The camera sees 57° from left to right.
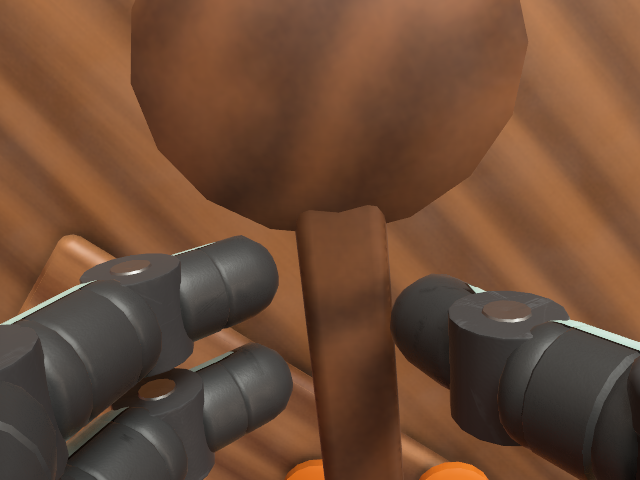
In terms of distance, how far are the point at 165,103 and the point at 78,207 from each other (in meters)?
0.23

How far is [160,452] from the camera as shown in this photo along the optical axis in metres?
0.12

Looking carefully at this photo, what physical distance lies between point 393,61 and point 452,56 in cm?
1.4

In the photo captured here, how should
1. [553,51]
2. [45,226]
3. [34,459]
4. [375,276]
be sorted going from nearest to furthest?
[34,459]
[375,276]
[553,51]
[45,226]

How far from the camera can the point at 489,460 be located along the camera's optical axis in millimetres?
394

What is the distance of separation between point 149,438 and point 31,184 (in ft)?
0.90

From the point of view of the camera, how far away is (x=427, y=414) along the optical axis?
0.39m

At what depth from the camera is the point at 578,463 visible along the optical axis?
0.324ft

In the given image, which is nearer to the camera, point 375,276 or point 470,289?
point 470,289

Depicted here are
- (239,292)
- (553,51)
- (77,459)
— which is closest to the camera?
(77,459)

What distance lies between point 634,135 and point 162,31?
0.943 feet

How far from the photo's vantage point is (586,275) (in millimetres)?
354

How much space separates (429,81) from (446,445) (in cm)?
31.3

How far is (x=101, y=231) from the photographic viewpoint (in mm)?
356

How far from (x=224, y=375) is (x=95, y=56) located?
0.25 metres

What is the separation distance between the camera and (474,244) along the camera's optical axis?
1.151 ft

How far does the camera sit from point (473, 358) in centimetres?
11.6

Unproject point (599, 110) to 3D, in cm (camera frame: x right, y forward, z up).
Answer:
(15.6, 32.7, 7.2)

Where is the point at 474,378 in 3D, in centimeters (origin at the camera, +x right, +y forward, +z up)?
(3.1, 11.7, -2.8)

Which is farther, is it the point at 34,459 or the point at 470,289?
the point at 470,289

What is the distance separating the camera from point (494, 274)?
0.36 meters

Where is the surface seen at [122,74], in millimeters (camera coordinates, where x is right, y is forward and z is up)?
(-111, 329, 93)
